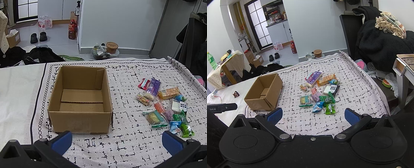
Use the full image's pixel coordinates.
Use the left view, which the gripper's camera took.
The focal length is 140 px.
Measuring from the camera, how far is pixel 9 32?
5.328 ft

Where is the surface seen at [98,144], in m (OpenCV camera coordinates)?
(-0.015, 0.160, 0.344)

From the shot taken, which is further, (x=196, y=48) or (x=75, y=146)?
(x=196, y=48)

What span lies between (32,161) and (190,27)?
0.778m

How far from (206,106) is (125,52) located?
1332mm

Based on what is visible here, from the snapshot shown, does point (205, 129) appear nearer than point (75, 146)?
No

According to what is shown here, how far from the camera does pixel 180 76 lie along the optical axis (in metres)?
0.625

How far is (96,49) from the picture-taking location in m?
1.456

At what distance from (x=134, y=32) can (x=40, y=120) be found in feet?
4.916

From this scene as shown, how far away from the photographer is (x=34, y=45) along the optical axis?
63.75 inches

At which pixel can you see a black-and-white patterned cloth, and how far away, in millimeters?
(128, 142), 351 millimeters

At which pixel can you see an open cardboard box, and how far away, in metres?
(80, 98), 0.465 metres

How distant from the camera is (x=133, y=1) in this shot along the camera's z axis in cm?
129.2

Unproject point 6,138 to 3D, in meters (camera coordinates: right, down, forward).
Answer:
(-0.296, 0.151, 0.313)

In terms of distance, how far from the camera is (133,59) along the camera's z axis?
0.701 m

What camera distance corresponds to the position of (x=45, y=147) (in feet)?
0.260

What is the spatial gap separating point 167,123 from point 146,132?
88 millimetres

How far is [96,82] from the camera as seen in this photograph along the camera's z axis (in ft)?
1.606

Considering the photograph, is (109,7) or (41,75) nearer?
(41,75)
